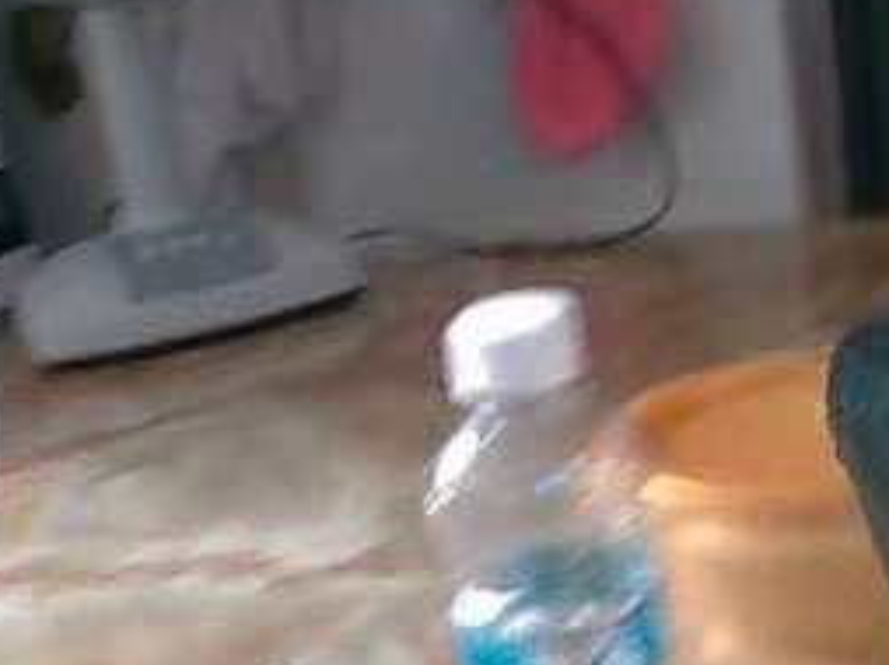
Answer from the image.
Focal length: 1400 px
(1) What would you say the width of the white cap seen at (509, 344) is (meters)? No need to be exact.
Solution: 0.03 meters
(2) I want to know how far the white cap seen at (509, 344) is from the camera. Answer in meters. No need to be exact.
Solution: 0.32 meters
